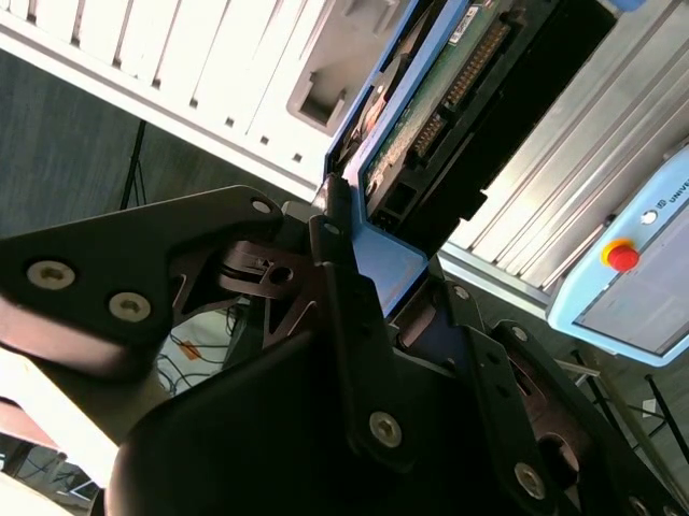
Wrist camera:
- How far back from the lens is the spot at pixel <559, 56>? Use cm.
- 10.3 cm
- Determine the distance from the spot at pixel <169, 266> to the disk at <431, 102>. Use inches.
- 3.4 in
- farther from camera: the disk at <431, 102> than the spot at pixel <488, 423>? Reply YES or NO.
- YES
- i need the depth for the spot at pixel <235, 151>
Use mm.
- 461 mm
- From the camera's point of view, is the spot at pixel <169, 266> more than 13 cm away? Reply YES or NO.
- NO
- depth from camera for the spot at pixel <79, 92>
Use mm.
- 1205 mm
